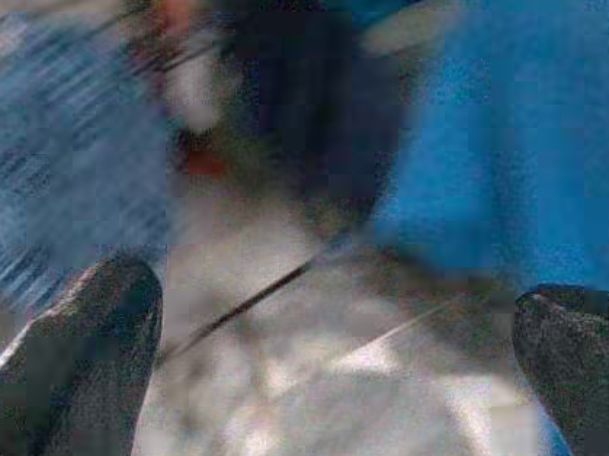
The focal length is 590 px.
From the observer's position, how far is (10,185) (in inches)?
22.01

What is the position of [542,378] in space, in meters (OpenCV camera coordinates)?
(0.038, 0.024, 0.092)

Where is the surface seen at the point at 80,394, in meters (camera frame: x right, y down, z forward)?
(-0.025, 0.019, 0.065)

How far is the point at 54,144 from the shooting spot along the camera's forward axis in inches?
23.12

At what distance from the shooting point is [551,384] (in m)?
0.090

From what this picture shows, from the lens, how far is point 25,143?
0.566 m

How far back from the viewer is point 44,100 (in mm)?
575

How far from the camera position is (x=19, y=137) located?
56.2 cm

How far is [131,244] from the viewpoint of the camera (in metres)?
0.665

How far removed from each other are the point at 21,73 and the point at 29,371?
567 mm

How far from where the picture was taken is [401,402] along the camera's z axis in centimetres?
98.7

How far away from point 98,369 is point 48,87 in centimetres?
57.3

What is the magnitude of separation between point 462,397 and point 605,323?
0.957 metres

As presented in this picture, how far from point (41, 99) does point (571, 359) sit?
0.586 meters

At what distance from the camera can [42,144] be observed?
0.579 metres

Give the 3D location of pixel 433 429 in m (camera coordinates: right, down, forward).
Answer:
(0.209, 0.325, 0.931)
